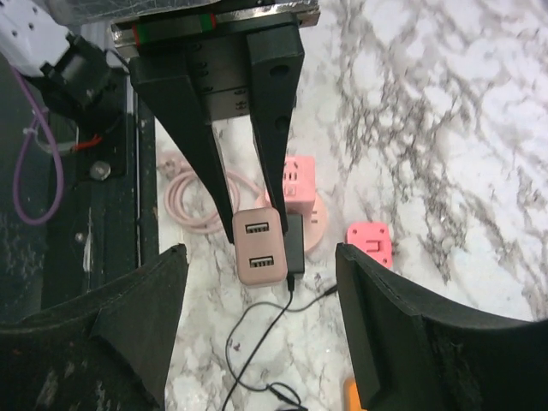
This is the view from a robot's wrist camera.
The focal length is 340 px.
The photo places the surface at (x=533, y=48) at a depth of 57.1 cm.
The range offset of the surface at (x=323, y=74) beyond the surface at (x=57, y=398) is 49.4 cm.
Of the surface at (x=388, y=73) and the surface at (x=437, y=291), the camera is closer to the surface at (x=437, y=291).
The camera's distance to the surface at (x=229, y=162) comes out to 50.4 cm.
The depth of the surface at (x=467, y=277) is 44.7 cm.
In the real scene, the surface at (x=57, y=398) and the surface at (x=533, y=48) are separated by 76.6 cm, point to point.
